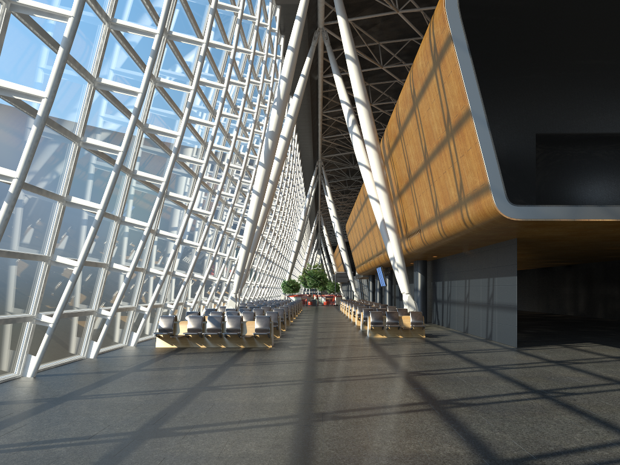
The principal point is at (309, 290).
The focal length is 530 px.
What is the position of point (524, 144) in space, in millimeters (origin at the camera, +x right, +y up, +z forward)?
(6814, 4637, 16946)

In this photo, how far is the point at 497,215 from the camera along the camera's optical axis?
11.3 m

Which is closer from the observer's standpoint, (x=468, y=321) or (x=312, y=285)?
(x=468, y=321)

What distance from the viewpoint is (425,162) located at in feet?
51.6

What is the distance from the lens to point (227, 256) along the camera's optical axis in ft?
76.1

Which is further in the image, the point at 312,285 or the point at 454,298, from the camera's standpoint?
the point at 312,285

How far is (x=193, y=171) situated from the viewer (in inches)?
682

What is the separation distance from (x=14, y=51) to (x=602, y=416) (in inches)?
366

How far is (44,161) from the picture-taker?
29.3 feet

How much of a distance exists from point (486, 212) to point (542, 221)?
117cm

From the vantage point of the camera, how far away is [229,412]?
693cm

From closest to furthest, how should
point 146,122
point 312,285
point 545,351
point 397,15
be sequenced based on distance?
point 146,122 → point 545,351 → point 397,15 → point 312,285

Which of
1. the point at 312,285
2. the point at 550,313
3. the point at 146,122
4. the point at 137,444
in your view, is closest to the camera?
the point at 137,444

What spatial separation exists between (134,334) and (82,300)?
3.59 metres

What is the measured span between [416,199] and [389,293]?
65.7ft

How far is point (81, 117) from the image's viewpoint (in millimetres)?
9724

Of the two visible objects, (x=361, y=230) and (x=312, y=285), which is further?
(x=312, y=285)

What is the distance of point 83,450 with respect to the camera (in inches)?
209

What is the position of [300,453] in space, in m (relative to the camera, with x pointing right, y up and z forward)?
(-0.09, -1.59, 5.18)

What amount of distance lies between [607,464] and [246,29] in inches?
760

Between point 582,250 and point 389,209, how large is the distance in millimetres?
7328

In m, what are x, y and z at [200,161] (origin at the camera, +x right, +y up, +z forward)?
(-3.10, 3.67, 15.16)

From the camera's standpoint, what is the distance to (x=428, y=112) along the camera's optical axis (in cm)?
1411
